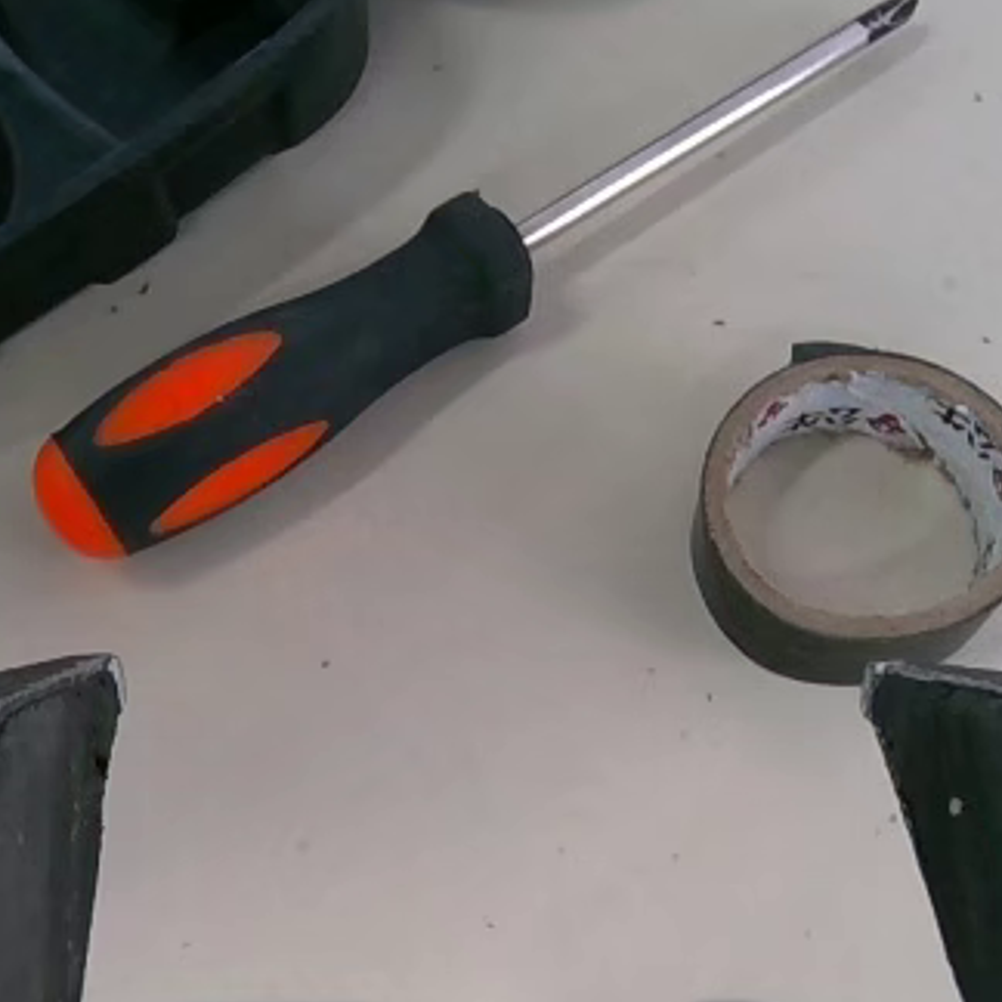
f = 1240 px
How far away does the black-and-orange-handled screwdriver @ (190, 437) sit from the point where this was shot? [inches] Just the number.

7.8

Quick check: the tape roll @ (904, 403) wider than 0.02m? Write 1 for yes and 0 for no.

1

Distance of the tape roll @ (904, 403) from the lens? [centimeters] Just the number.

20.2

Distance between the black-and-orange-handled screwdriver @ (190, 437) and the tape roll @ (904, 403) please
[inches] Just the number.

4.6

